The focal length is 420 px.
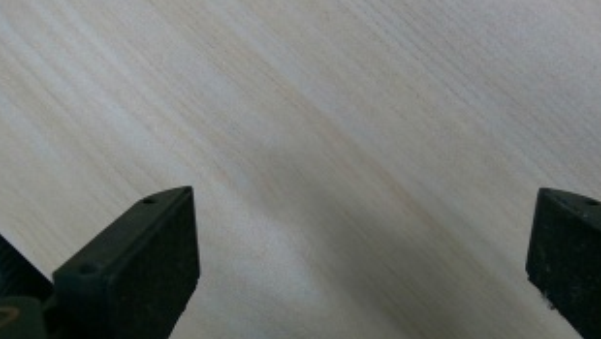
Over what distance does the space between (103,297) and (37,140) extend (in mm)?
111

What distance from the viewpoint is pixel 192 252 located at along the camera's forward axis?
98 millimetres

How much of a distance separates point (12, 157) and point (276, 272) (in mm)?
101

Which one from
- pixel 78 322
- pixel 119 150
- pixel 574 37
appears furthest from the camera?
pixel 119 150

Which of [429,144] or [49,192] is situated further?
[49,192]

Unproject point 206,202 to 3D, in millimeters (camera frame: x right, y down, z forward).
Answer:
(-31, 11, 145)

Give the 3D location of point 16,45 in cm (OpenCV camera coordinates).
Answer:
(-9.6, -4.2, 14.9)

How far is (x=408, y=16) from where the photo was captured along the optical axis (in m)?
0.129

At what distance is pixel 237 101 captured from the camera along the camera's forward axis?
139 mm

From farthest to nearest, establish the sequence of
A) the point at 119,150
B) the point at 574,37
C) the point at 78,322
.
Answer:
the point at 119,150
the point at 574,37
the point at 78,322

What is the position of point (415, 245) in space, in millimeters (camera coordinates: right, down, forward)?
(38, 25, 135)

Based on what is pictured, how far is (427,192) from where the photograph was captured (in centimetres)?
13.3

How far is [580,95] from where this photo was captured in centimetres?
12.3

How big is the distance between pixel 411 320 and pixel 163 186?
3.75 inches

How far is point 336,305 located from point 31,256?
11.1cm

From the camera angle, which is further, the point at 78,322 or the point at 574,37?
the point at 574,37

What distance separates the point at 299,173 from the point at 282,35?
4.4cm

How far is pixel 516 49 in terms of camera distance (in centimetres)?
12.4

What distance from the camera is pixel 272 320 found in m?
0.145

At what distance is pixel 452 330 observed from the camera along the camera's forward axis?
0.136m

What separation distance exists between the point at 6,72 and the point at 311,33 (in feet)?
0.347

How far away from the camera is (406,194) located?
0.134 m

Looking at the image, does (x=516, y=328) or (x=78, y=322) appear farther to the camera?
(x=516, y=328)
